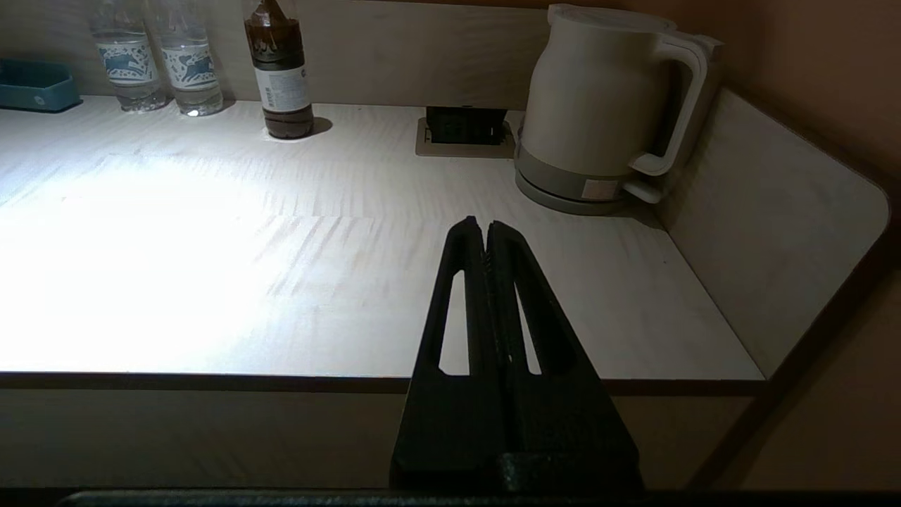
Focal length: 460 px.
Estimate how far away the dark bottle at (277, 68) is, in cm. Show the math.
Actual size ≈ 6.1 cm
Endpoints: (255, 73), (304, 63)
Apparent size = √((304 - 255)² + (73 - 63)²) = 50 px
Distance = focal length · actual size / apparent size = 460 · 6.1 / 50 = 56.1 cm
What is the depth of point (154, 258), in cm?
41.1
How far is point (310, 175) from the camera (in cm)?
54.3
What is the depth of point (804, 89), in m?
0.33
